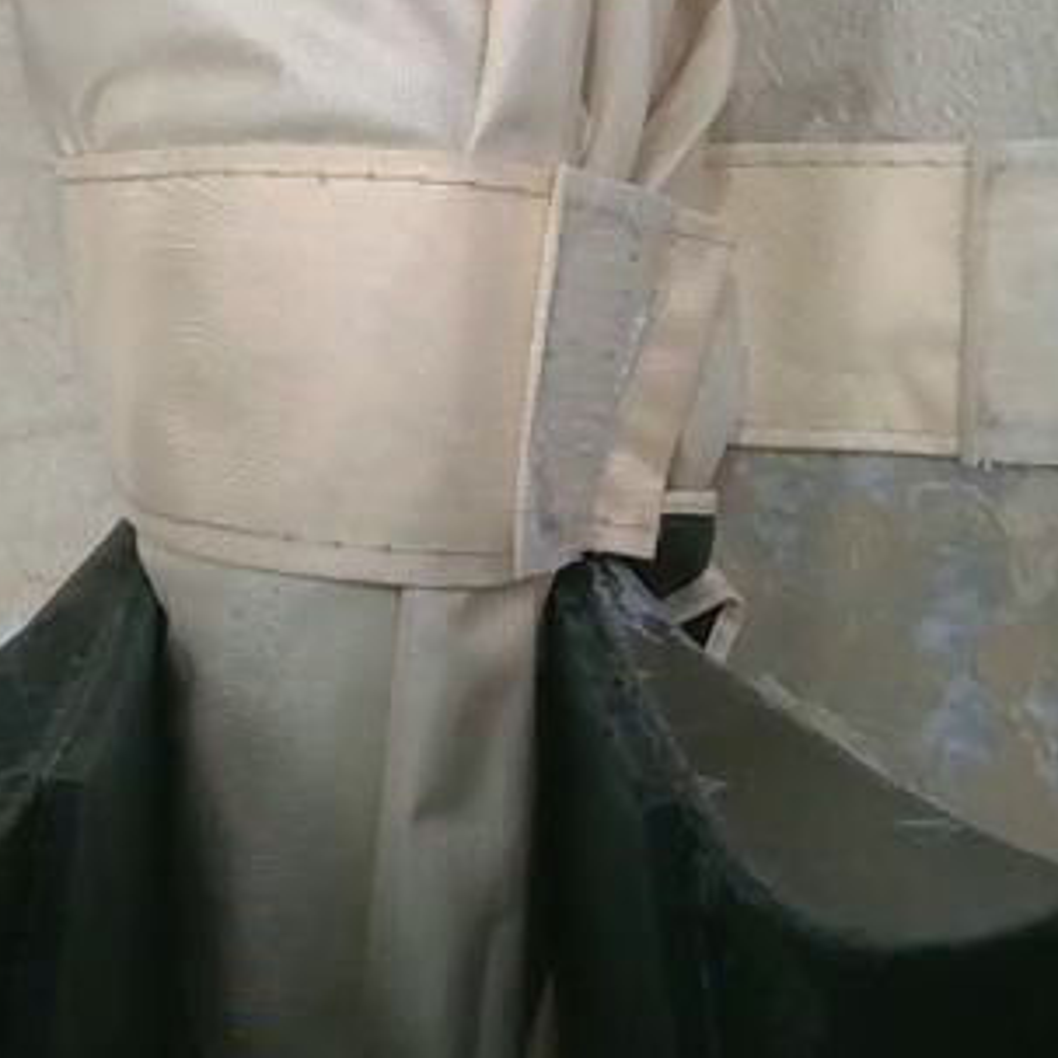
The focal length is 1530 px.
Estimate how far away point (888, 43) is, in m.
0.142
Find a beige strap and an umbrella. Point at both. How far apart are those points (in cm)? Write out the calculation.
Beige strap: pixel (1014, 302), depth ≈ 14.0 cm
Umbrella: pixel (378, 15), depth ≈ 10.2 cm
Difference across the image ≈ 6.1 cm
Depth difference = 14.0 - 10.2 = 3.8 cm
Total distance = √(difference across the image² + depth difference²) = √(6.1² + 3.8²) = 7.2 cm
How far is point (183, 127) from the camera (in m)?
0.107
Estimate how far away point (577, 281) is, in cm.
10.8
